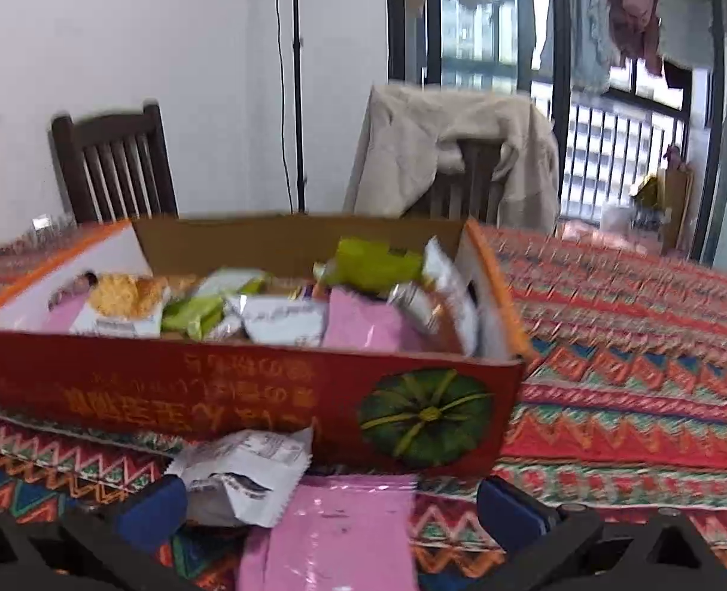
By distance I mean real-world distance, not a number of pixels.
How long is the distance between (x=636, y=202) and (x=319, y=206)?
2.886 m

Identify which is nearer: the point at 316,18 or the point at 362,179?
the point at 362,179

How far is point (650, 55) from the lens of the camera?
2313 millimetres

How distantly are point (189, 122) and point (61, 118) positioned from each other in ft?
2.118

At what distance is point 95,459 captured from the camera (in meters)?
0.199

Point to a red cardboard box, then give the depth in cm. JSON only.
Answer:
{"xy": [235, 403], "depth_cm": 19.2}

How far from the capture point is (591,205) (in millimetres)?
3411

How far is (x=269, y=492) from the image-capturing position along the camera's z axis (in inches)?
5.93

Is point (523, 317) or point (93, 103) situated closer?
point (523, 317)

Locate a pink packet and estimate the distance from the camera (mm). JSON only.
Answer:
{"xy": [337, 533], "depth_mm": 149}

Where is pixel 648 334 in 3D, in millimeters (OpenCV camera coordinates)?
(262, 24, 348)

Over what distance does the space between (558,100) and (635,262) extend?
1517 millimetres

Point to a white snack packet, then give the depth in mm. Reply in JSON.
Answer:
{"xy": [243, 473], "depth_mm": 155}

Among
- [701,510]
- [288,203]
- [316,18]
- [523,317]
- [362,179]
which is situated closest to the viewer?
[701,510]

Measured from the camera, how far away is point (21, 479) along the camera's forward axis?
0.177 meters

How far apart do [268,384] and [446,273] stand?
107 mm

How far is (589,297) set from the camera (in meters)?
0.414

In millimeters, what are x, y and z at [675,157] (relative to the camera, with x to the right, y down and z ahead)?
(2646, -1309, 2998)

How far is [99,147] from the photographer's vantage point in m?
0.856

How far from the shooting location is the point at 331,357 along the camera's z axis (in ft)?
0.575
